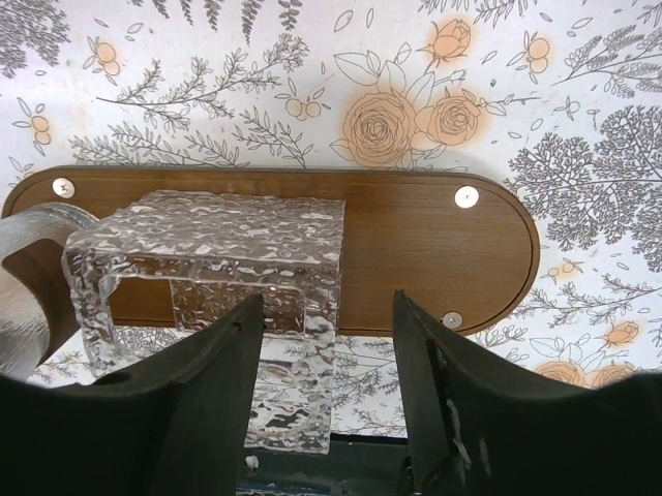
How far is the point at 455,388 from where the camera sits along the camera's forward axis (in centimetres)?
7.5

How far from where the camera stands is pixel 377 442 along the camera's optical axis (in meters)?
0.325

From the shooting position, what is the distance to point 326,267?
14.2 cm

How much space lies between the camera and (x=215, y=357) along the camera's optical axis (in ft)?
0.295

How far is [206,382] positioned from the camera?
0.083 metres

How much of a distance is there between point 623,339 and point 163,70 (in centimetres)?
33.3

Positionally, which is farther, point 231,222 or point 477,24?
point 477,24

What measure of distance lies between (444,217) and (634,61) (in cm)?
12.3

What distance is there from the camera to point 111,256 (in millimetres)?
144

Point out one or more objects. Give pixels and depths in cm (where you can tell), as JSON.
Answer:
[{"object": "clear holder", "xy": [207, 237]}, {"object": "tray", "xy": [414, 243], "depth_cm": 22.3}]

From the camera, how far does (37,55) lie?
0.720 ft

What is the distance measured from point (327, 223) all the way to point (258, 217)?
0.103ft

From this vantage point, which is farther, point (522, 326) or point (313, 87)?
point (522, 326)

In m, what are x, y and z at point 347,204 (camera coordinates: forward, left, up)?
(0.216, -0.008, 0.026)

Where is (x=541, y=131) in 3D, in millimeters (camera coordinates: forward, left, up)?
(221, -115, 66)

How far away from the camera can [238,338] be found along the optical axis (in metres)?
0.109

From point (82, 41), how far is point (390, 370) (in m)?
0.277
